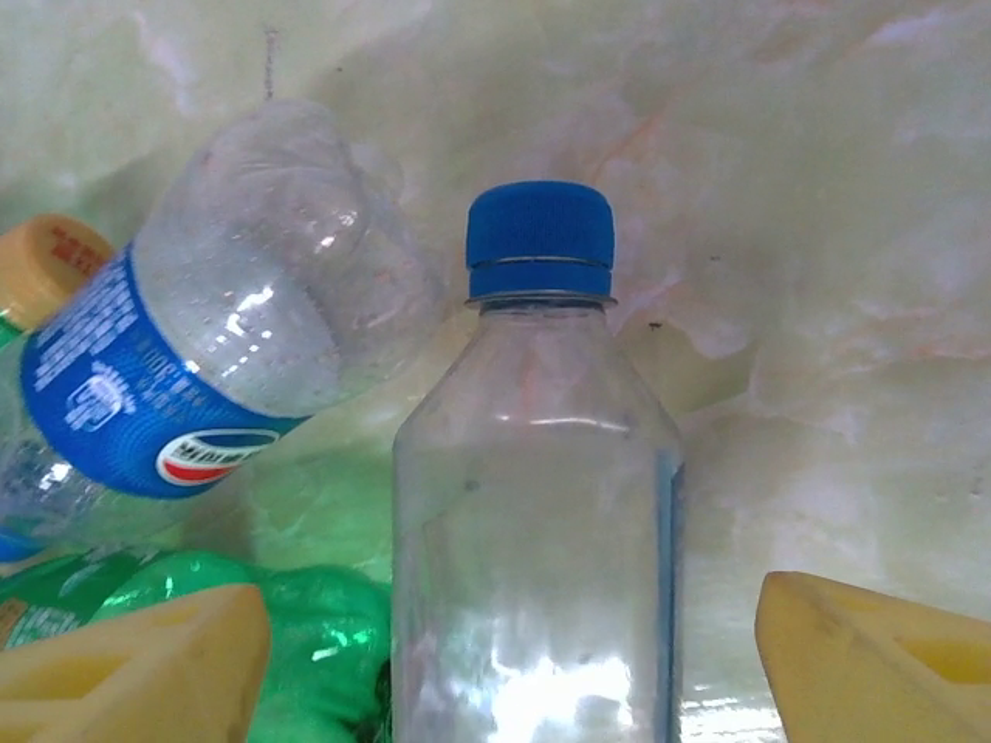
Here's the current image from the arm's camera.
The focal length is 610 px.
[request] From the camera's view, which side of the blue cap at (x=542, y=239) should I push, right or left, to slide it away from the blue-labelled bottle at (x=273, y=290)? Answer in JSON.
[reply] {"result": "left"}
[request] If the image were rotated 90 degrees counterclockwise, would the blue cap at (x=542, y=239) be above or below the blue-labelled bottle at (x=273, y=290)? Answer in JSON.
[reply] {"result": "above"}
